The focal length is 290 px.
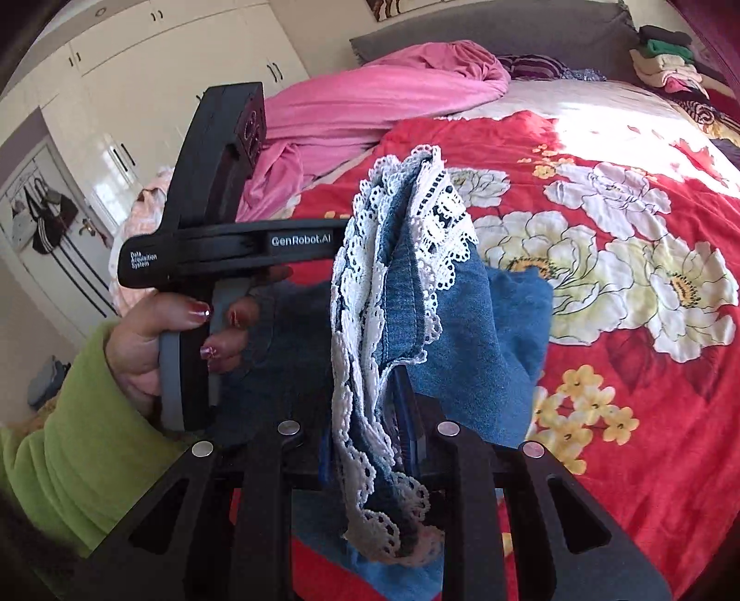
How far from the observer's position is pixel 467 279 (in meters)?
0.14

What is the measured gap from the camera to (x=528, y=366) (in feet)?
0.45

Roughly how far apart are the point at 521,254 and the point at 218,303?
0.23 meters

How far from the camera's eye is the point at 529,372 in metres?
0.14

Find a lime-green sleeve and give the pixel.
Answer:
(69,438)

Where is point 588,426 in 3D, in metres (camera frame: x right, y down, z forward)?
(0.119, 0.067, 0.107)

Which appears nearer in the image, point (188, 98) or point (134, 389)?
point (134, 389)

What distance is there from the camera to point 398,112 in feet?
2.02

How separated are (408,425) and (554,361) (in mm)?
114

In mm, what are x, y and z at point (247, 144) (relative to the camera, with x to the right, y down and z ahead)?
(-66, -86, 128)

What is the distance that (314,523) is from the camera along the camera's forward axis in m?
0.13

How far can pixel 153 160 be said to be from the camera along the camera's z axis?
4.643 ft

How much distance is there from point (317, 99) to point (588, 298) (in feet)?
2.31

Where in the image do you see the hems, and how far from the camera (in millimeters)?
(407, 287), 109 millimeters

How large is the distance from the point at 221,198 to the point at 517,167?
33.9cm

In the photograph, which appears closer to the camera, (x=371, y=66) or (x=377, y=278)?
(x=377, y=278)

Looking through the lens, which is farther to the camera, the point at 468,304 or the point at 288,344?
the point at 288,344

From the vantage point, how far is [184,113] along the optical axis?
145.2 cm

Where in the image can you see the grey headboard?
(486, 33)

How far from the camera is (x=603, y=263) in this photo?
0.17 metres
